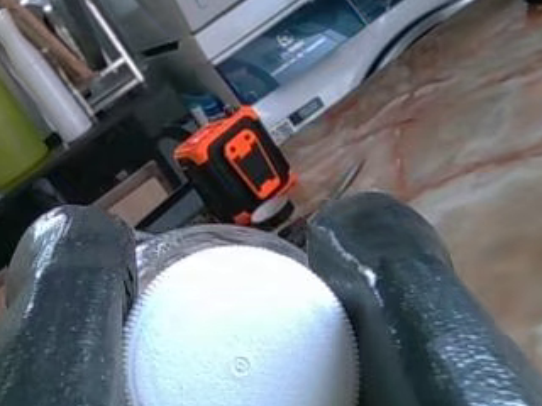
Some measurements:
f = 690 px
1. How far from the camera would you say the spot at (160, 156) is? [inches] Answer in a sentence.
The spot at (160, 156) is at a depth of 41.9 in.
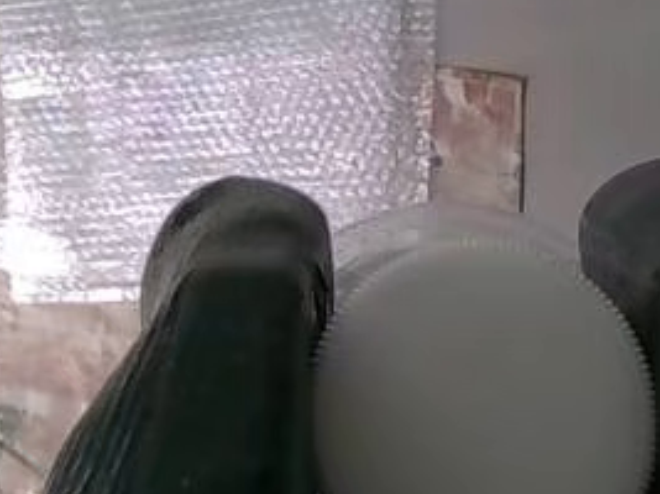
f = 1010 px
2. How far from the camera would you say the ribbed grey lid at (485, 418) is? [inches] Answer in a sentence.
The ribbed grey lid at (485, 418) is at a depth of 3.0 in.
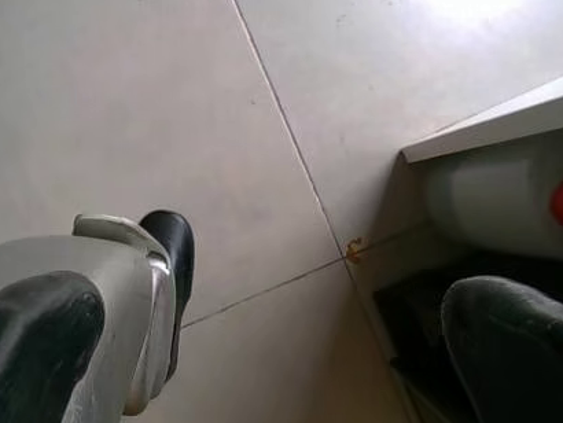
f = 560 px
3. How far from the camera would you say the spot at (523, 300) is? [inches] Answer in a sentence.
The spot at (523, 300) is at a depth of 3.5 in.
